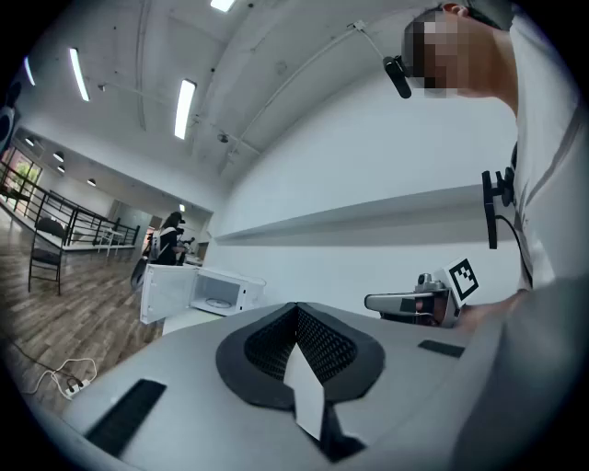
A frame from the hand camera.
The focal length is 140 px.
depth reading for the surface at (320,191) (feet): 3
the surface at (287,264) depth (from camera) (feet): 3
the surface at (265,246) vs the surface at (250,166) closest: surface at (265,246)
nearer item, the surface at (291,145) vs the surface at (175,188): surface at (291,145)
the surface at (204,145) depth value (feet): 8
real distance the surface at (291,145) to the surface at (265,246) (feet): 4
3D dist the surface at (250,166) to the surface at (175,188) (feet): 6
